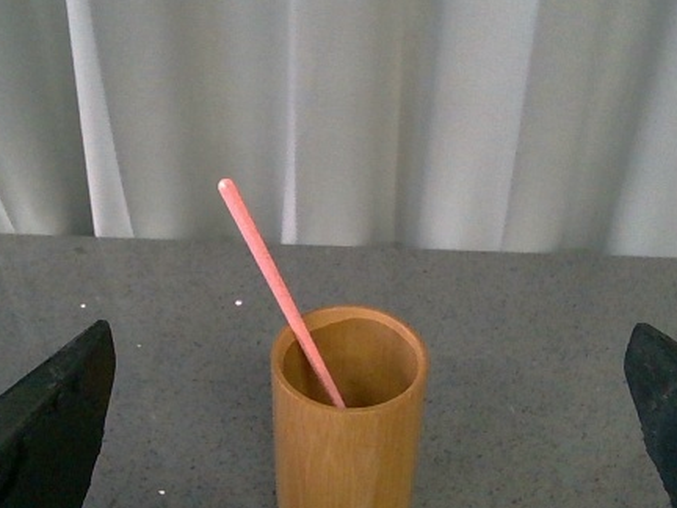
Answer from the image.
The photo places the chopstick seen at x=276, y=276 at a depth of 0.333 m.
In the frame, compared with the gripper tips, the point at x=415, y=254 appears higher.
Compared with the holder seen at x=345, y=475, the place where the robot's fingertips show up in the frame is higher.
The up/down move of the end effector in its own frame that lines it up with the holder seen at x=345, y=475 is 0.206 m down.
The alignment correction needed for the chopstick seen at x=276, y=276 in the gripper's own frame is 0.025 m to the left and 0.132 m down.
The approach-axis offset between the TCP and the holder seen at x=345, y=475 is 0.125 m.
